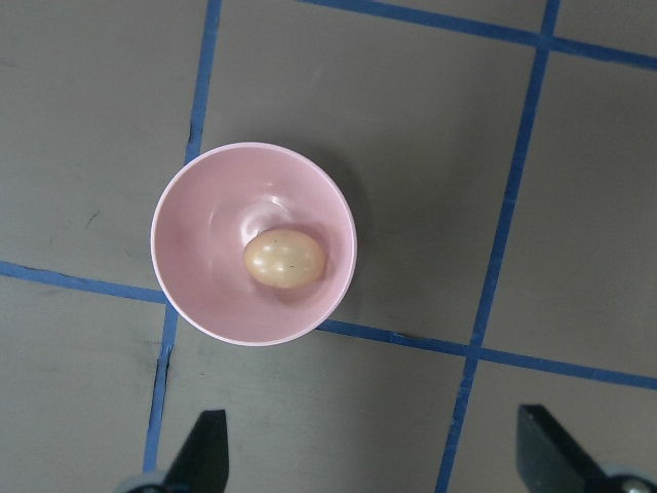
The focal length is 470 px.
In the gripper's frame of reference, is the egg up or down from the jaws' axis, and how much?
1.2 in up
Give the along-axis distance from the fingertip plane to the egg.
6.8 in
Tell me if the egg is further right than the fingers. Yes or no?
no
